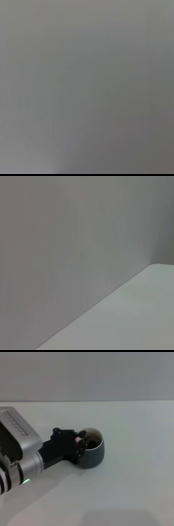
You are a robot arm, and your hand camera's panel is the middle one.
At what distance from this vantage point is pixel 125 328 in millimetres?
444

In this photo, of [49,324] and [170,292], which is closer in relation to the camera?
[49,324]

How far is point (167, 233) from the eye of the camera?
31.02 inches

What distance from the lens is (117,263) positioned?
60.9cm

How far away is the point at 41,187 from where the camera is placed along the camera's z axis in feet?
1.335

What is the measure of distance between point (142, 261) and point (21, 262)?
0.416 meters

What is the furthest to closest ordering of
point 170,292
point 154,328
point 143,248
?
point 143,248
point 170,292
point 154,328

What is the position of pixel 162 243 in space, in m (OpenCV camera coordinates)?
(0.264, -0.068, 0.771)

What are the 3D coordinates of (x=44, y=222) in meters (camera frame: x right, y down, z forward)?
(-0.080, -0.077, 0.424)

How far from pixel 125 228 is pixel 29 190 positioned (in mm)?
304

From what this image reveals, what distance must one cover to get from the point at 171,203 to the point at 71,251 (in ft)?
1.565

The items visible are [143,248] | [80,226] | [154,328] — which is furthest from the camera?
[143,248]

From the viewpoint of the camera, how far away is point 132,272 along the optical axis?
0.666 m

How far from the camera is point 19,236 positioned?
1.282 ft

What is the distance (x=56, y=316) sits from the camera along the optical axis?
0.476 metres

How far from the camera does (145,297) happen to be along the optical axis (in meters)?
0.542

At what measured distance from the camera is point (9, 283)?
38.9cm

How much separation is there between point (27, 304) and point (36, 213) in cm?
17.1

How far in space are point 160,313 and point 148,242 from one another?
29.7 centimetres

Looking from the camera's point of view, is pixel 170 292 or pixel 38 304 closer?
pixel 38 304

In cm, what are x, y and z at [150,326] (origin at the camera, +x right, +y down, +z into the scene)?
(12.5, 12.6, 43.3)

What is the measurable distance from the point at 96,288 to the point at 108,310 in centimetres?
6.7
